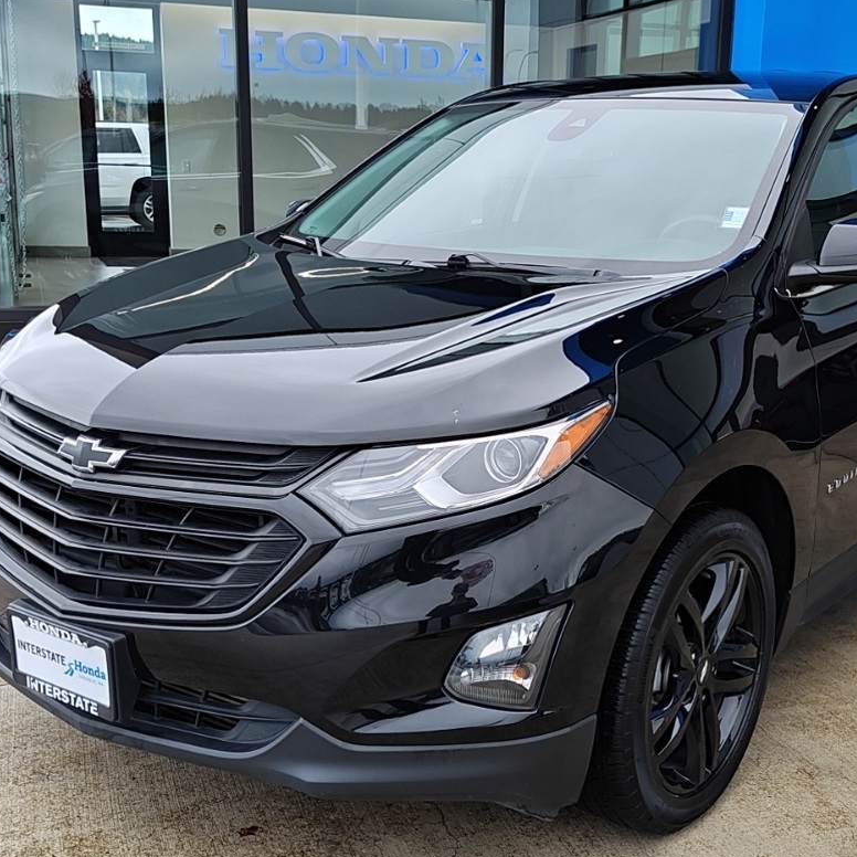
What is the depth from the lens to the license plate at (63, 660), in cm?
242.5
